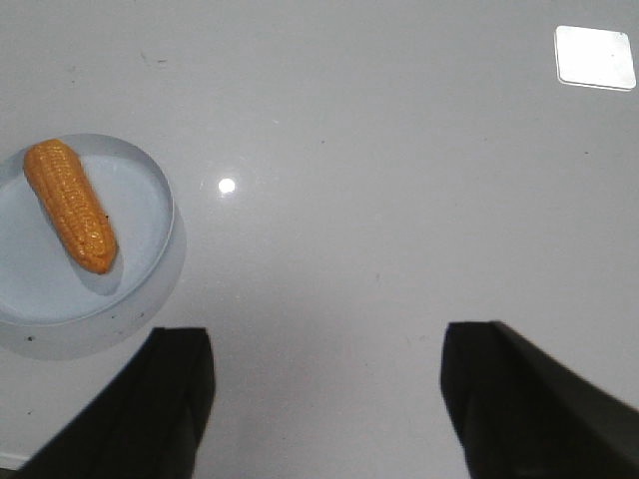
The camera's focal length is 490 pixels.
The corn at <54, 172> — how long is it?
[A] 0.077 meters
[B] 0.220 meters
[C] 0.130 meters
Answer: C
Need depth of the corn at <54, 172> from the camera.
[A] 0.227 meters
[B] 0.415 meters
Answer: B
